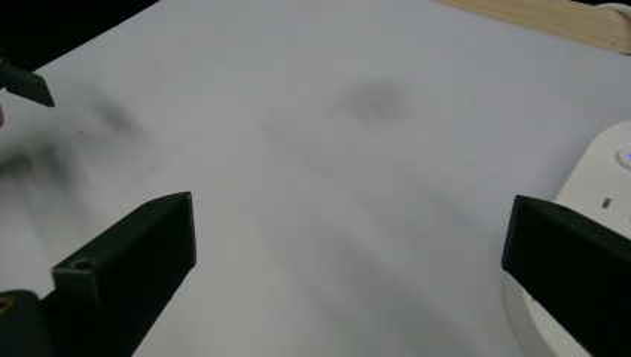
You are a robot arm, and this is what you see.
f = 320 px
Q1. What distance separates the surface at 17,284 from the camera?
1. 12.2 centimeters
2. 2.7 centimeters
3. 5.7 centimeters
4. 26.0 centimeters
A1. 4

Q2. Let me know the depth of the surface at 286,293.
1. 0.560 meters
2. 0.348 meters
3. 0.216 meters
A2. 3

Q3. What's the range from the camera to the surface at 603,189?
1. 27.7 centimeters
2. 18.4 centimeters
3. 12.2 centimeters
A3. 2

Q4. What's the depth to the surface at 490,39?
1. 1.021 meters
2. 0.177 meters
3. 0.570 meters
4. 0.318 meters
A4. 4

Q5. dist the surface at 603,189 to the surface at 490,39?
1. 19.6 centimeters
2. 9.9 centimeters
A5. 1

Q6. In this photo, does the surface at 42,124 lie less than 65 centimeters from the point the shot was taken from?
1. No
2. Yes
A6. 2

